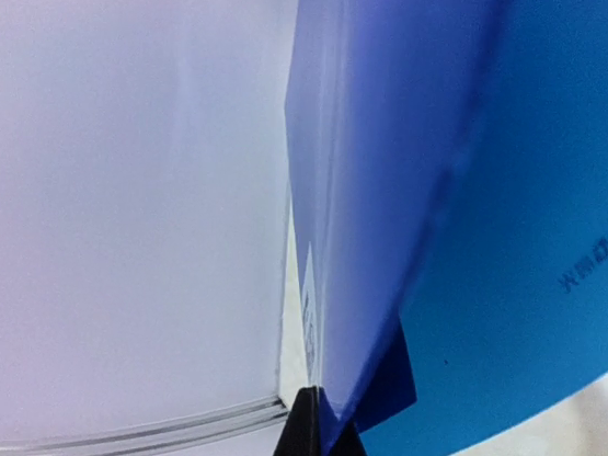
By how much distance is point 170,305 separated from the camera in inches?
15.23

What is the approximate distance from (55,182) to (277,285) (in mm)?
274

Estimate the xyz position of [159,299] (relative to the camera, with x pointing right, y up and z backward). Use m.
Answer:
(-0.156, -0.078, -0.379)

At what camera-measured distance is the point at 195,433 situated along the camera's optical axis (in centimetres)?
43.6

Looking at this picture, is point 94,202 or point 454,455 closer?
point 454,455

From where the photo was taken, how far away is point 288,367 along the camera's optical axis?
42.2cm

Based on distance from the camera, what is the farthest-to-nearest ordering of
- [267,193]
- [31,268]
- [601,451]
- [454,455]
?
1. [267,193]
2. [31,268]
3. [454,455]
4. [601,451]

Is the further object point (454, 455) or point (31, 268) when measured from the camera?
point (31, 268)

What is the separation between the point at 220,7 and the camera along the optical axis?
31.9 cm

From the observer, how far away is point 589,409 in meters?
0.13

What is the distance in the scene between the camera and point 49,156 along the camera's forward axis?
28.6cm

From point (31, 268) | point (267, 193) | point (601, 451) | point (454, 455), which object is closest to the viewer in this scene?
point (601, 451)

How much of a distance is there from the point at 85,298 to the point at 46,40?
0.836ft

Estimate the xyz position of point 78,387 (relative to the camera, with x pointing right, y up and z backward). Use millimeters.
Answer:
(-262, -187, -354)

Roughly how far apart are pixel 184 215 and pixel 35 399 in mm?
291

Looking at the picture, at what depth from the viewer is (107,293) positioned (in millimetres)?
349

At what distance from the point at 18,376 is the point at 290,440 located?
16.56 inches

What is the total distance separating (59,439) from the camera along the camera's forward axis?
353mm

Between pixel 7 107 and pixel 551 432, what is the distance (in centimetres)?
46.6

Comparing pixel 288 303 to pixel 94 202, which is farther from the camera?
pixel 288 303

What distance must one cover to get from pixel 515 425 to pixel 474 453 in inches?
1.72

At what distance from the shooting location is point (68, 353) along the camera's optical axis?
340mm

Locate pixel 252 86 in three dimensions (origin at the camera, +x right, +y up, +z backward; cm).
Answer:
(-5.4, 14.5, -36.1)
